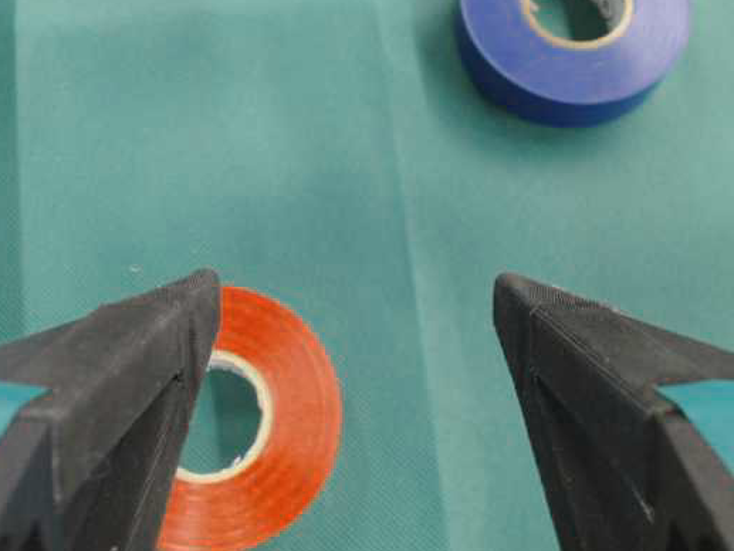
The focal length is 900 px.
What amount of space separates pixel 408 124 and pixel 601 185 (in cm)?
6.6

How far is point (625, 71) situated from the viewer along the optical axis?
0.957 feet

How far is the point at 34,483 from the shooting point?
94 millimetres

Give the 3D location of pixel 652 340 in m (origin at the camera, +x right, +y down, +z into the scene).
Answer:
(0.037, 0.008, 0.118)

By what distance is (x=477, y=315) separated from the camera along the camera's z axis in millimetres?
281

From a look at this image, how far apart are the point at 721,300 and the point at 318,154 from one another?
0.445 feet

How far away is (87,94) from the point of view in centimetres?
29.6

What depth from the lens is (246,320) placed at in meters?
0.258

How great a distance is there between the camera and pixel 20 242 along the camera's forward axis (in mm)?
280

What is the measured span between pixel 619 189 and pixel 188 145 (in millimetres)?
141

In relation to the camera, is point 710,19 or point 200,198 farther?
point 710,19

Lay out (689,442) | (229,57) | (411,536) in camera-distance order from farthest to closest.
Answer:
(229,57)
(411,536)
(689,442)

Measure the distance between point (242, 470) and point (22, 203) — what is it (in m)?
0.114

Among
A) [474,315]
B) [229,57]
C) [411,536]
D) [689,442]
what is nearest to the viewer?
[689,442]

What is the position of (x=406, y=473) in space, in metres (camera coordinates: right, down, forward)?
(0.012, 0.058, 0.266)

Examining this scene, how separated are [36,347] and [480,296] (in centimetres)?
18.4

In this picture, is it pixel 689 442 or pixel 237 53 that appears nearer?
pixel 689 442

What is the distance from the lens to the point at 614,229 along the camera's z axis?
292 mm

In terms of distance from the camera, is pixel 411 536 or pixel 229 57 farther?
pixel 229 57

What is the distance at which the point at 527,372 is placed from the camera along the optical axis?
0.146 meters

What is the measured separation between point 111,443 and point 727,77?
26.4 centimetres

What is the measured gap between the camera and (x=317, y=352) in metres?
0.257

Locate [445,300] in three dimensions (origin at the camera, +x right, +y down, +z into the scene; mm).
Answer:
(24, 8, 282)
